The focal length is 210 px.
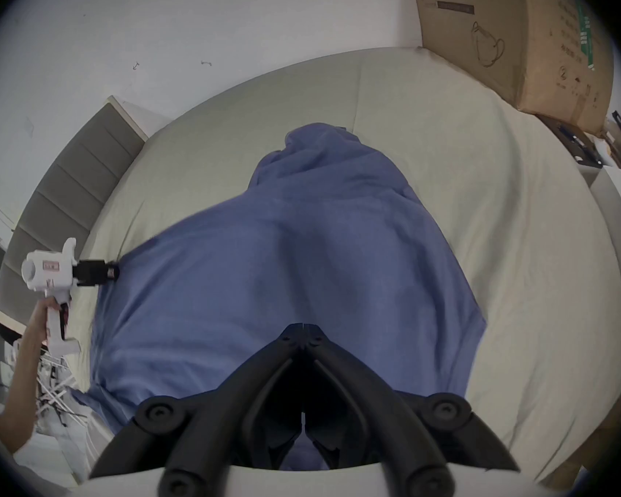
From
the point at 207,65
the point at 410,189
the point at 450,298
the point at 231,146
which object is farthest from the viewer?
the point at 207,65

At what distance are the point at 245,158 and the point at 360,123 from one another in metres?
0.205

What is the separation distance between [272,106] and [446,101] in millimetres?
385

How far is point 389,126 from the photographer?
0.898 ft

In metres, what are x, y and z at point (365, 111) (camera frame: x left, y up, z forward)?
(-0.100, 0.241, 0.309)

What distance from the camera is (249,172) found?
0.306 meters

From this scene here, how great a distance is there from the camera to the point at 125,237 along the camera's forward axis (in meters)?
0.363

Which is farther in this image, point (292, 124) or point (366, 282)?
point (292, 124)

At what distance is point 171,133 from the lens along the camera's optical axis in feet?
2.091

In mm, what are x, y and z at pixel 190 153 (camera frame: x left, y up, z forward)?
(304, 242, 435)

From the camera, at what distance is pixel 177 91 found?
676mm

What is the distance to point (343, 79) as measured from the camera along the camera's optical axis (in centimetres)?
40.5

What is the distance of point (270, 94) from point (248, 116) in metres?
0.123

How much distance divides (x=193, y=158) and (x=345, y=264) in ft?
1.447

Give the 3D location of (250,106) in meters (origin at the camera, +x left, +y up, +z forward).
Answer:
(0.159, 0.386, 0.465)

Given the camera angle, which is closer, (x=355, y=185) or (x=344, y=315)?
(x=344, y=315)

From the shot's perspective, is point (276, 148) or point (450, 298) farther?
point (276, 148)

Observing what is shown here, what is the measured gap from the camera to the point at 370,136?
272 millimetres

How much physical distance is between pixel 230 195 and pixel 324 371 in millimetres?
286

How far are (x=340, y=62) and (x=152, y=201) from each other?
27.42 inches

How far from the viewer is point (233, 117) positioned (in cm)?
45.9

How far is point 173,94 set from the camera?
68.2 cm

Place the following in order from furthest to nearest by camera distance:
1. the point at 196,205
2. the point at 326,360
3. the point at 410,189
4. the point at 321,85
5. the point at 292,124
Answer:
the point at 321,85 > the point at 292,124 > the point at 196,205 > the point at 410,189 > the point at 326,360
